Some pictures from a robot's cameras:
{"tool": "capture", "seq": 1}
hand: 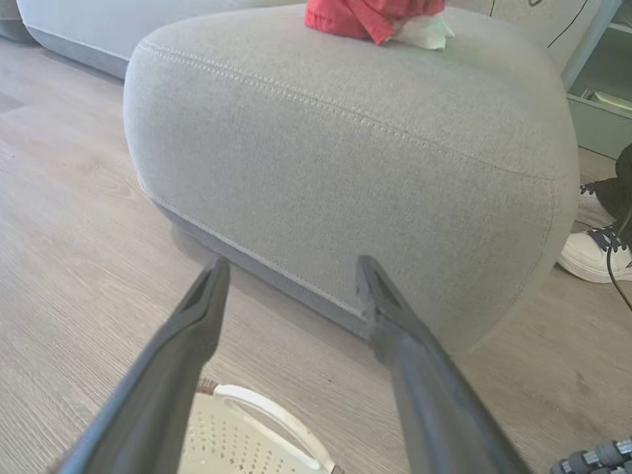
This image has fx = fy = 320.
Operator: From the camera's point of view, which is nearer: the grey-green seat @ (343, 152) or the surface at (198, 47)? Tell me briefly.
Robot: The grey-green seat @ (343, 152), it seems.
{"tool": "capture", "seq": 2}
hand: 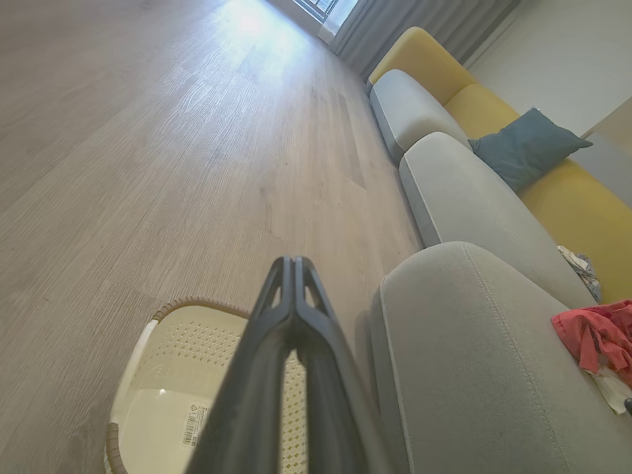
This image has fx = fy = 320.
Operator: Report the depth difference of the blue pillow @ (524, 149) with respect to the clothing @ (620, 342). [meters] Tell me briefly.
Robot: 1.193 meters farther.
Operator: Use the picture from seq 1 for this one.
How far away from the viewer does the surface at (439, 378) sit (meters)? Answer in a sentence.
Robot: The camera is 0.066 meters from the surface at (439, 378).
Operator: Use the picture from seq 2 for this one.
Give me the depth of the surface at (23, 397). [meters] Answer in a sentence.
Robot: That's 0.375 meters.
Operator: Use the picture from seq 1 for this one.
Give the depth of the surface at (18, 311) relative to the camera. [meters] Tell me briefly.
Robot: 0.445 meters or so.
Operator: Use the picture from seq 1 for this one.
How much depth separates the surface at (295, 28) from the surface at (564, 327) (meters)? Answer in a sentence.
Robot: That's about 0.236 meters.
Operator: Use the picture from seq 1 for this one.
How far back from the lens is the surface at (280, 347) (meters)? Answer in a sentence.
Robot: Its depth is about 0.478 meters.
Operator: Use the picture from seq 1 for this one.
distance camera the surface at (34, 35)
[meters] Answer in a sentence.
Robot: It's 1.081 meters away.
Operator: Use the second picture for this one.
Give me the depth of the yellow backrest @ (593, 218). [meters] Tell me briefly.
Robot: Close to 1.395 meters.
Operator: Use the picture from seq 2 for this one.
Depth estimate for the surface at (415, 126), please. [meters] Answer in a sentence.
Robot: It's roughly 1.867 meters from the lens.
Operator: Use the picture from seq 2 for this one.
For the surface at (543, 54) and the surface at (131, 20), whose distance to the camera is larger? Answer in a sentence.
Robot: I think the surface at (543, 54).
